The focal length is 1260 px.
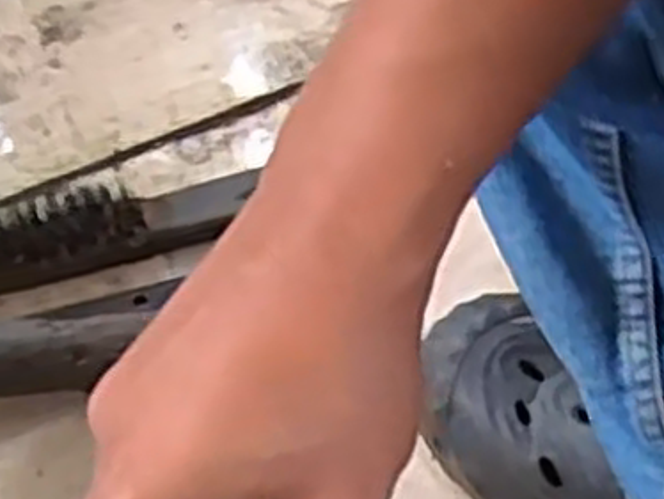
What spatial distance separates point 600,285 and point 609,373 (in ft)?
0.10

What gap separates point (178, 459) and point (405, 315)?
63mm

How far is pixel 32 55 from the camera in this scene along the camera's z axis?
0.77m

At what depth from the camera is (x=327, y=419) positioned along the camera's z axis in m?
0.29

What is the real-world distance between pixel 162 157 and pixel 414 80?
47.0cm

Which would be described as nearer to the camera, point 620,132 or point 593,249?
point 620,132

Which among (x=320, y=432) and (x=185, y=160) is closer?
(x=320, y=432)

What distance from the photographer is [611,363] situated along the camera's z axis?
0.44 meters

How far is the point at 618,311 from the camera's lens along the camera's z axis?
0.45 meters

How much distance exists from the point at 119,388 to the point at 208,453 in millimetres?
32

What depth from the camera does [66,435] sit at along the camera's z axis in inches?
25.18

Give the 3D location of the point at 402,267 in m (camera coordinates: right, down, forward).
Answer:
(0.016, 0.004, 0.290)

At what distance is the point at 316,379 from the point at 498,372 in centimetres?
31.8

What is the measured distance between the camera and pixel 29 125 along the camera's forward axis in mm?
746

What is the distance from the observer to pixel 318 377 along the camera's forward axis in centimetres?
29.1

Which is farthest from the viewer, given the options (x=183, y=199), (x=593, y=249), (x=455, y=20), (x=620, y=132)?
(x=183, y=199)

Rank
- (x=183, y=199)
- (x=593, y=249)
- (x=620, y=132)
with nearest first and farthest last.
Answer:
(x=620, y=132) → (x=593, y=249) → (x=183, y=199)

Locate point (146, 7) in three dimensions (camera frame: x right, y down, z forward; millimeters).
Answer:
(-115, -149, 794)

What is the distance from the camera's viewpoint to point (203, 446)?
0.959ft

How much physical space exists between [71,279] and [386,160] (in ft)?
1.41

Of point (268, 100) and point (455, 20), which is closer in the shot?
point (455, 20)

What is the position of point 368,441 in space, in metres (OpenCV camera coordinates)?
(0.009, 0.046, 0.296)

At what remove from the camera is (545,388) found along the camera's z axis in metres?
0.58
